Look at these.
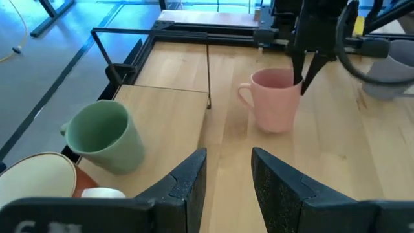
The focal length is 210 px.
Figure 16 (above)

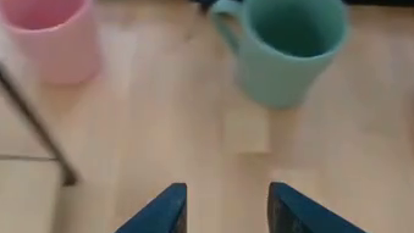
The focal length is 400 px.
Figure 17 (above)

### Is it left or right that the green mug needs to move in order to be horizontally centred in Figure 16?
Right

